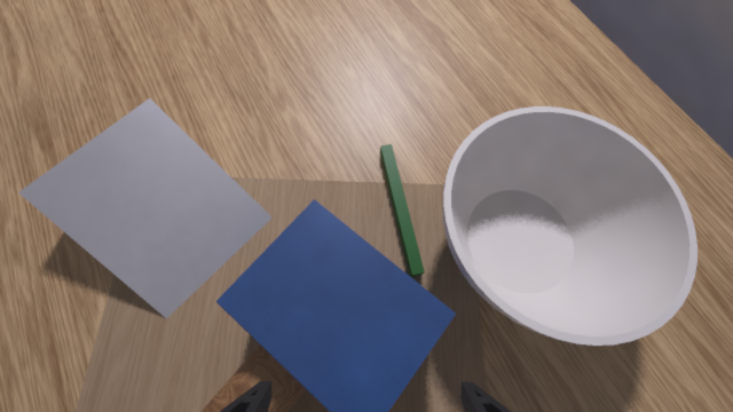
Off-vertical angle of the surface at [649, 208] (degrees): 17
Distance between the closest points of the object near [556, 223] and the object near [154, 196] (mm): 141
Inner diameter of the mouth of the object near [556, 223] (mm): 149
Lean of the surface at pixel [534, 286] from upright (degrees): 89
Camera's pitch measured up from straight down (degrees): 21
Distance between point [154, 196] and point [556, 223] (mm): 321
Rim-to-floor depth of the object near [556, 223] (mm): 67
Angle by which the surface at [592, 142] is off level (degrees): 74
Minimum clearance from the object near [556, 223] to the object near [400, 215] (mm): 28
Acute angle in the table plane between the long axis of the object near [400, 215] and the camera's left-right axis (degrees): 79
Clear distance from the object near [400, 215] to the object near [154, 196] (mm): 102
